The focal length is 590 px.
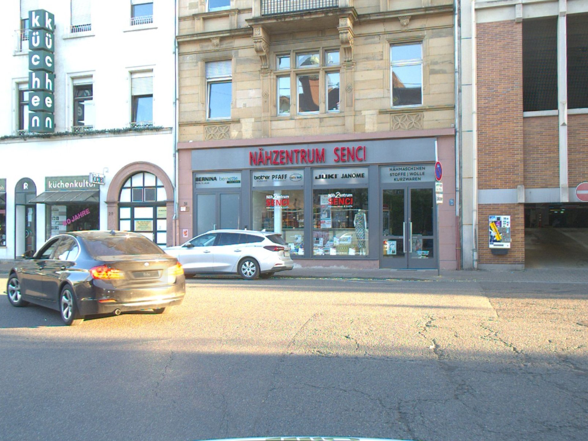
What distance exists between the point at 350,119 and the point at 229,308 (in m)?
12.3

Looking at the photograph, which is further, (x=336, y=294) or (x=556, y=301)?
(x=336, y=294)

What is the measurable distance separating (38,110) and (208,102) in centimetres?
711

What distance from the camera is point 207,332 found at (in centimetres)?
836

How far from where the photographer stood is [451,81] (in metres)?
20.5

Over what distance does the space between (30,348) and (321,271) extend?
1352 centimetres

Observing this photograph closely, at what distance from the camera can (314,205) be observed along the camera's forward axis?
990 inches

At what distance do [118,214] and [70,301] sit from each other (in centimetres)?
1566

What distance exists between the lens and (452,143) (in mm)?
20414

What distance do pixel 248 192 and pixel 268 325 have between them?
13982 mm

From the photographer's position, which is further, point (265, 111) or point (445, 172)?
point (265, 111)

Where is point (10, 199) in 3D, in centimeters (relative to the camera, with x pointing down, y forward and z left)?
(-89, 2560, 1237)

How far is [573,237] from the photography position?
86.9ft

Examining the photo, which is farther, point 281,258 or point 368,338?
point 281,258

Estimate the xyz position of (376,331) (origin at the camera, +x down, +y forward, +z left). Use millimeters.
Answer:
(1450, 8194, -1127)

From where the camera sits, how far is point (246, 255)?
17.8 m

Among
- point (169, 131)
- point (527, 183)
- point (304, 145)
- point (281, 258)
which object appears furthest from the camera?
point (169, 131)

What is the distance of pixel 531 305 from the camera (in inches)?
430

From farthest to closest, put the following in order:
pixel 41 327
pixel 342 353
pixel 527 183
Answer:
pixel 527 183, pixel 41 327, pixel 342 353

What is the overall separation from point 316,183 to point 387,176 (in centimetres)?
262

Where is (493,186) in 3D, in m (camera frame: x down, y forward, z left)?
(-1.09, 19.98, -6.65)

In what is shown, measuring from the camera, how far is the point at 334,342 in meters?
7.49

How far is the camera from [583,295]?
12.6m
